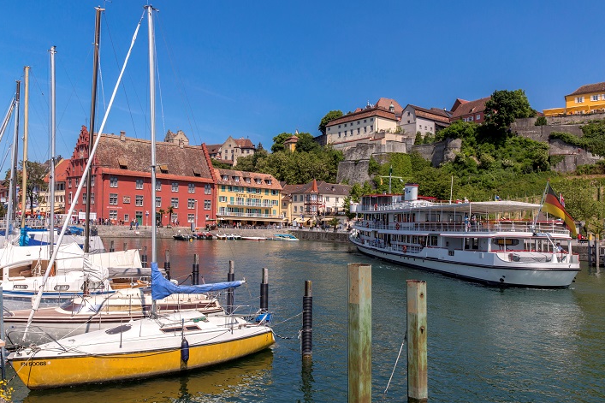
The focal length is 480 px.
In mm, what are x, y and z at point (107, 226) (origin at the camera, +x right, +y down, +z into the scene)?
(-31769, 4052, 78030)

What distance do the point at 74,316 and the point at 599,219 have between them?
68.0 m

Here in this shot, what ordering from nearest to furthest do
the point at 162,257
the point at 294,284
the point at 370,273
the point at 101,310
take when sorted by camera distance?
the point at 370,273 < the point at 101,310 < the point at 294,284 < the point at 162,257

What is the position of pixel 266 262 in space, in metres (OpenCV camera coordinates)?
(-3.83, 6.48, 51.28)

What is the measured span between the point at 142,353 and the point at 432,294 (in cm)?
2228

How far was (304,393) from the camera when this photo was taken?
15.8m

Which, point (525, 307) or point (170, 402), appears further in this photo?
point (525, 307)

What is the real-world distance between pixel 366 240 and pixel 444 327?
38.7 meters

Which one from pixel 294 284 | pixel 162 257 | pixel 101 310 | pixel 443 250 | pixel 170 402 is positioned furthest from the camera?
pixel 162 257

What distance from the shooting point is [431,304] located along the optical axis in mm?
29766

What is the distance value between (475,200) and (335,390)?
6911 centimetres

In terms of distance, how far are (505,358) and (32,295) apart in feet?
66.7

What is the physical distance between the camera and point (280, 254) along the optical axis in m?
61.2

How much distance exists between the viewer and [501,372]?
17975 mm

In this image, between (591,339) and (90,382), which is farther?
(591,339)

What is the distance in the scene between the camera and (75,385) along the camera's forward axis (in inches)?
602

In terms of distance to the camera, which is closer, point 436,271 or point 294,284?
point 294,284

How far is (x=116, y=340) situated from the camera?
1602cm

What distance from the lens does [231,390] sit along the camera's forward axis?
15.9 metres

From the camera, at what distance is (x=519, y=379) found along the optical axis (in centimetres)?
1729

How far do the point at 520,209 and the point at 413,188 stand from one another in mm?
14027

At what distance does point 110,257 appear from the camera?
89.5ft

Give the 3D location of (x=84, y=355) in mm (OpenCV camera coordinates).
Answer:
(-6947, 4906, 15257)
